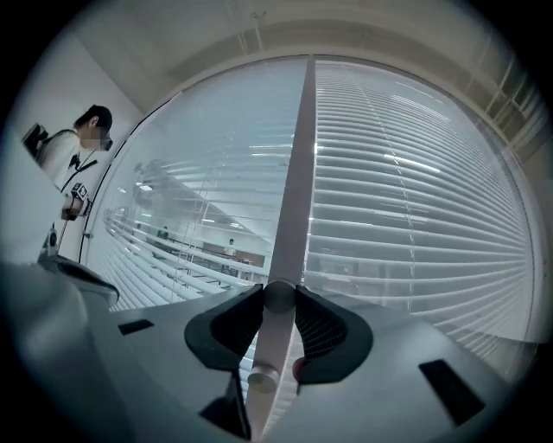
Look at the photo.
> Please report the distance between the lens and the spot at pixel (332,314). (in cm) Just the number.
6.2
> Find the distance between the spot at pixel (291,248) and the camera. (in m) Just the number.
0.126
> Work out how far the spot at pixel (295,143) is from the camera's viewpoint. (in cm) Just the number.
17.0
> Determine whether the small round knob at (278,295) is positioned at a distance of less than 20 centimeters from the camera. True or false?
True
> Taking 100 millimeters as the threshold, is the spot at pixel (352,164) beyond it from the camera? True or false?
True
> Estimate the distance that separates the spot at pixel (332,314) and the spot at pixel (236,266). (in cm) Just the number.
12.1
